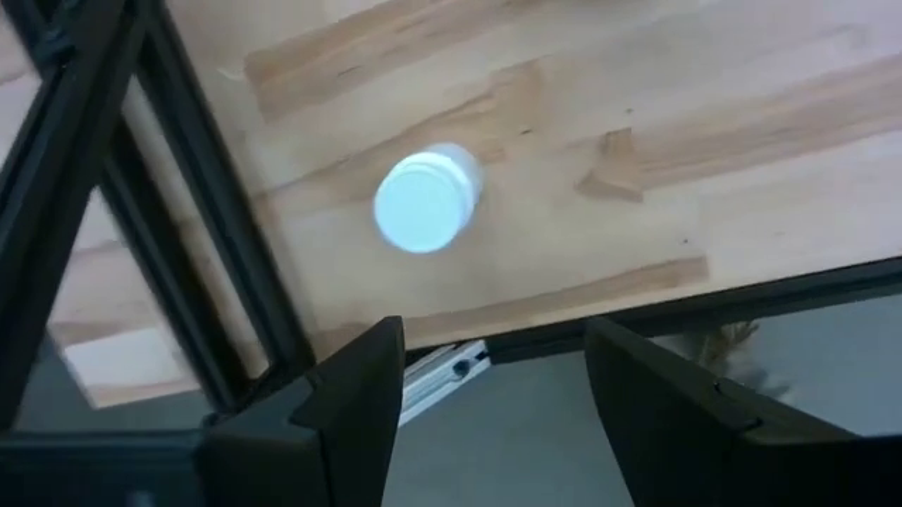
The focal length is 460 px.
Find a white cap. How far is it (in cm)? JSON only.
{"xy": [427, 195], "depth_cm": 17.5}
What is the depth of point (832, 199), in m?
0.22
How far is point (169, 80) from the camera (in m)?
0.23
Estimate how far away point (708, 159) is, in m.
0.22
